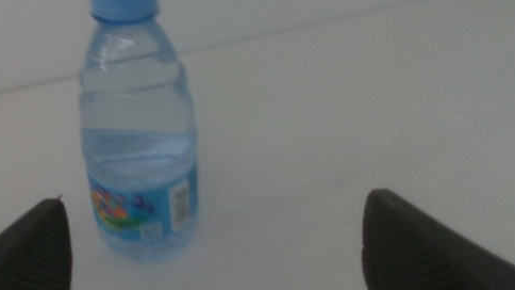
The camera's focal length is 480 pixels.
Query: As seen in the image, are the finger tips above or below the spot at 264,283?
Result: Above.
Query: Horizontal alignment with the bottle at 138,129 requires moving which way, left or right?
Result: Left.
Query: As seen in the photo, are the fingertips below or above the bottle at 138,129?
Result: Below.
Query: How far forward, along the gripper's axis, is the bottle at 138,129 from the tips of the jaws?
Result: 13.1 centimeters.
